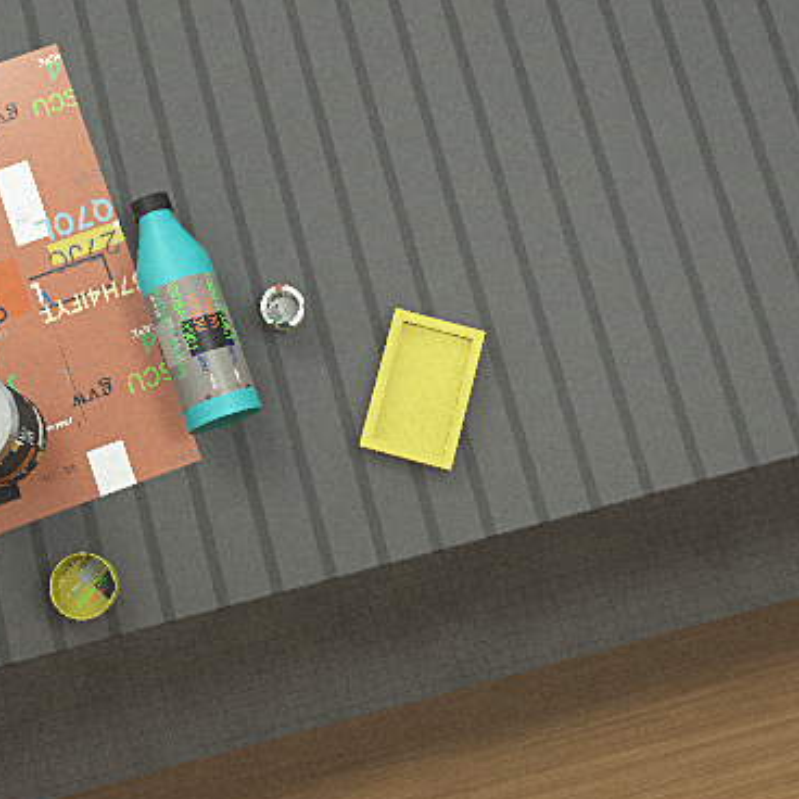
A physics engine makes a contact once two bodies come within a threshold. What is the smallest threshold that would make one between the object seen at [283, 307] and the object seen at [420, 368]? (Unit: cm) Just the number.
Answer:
6.6
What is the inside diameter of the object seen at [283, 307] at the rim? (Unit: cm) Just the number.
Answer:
2.6
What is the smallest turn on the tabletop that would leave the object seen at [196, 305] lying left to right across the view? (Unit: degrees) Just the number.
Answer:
70
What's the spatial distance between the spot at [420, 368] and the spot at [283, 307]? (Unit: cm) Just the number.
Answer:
11.5
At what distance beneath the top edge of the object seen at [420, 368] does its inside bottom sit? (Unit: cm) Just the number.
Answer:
0.8
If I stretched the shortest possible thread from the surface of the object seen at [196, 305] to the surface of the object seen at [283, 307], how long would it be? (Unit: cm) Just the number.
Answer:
2.3
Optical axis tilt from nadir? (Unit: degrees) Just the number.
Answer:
8
